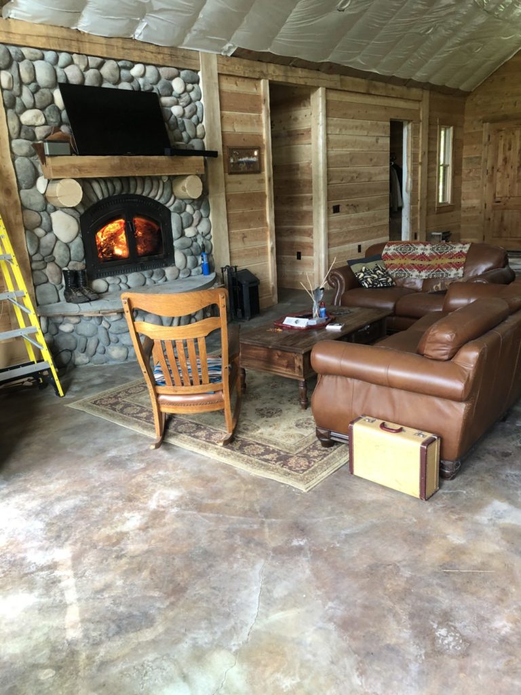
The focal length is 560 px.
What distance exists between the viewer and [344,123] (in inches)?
285

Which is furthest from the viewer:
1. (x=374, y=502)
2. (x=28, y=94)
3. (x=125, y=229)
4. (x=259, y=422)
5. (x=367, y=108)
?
(x=367, y=108)

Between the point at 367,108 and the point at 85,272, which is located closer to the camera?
the point at 85,272

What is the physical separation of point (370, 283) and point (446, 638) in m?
3.99

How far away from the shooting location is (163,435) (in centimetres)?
339

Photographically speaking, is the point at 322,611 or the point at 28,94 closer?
the point at 322,611

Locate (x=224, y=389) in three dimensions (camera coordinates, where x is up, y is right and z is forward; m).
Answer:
(-0.24, -0.20, 3.21)

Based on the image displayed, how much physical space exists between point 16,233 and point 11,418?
58.3 inches

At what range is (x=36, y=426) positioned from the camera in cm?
372

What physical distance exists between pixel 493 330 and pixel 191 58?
4036mm

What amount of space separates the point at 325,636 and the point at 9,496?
1.80 metres

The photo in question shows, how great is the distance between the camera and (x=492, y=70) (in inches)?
366

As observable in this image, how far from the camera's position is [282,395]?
399 cm

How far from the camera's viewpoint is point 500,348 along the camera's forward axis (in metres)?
2.81

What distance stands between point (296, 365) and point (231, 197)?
9.94 ft

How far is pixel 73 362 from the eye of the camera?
191 inches

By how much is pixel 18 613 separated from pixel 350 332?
2.60 m

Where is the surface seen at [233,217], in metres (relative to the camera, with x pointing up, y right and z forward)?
(1.40, -0.30, 6.06)

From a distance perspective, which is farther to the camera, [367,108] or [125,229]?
[367,108]

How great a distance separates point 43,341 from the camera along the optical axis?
423 cm

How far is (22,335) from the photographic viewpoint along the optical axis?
4.18 m

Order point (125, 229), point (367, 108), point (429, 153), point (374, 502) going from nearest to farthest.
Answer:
point (374, 502)
point (125, 229)
point (367, 108)
point (429, 153)

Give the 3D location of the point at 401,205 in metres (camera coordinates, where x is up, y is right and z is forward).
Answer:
(2.23, 2.22, 8.88)
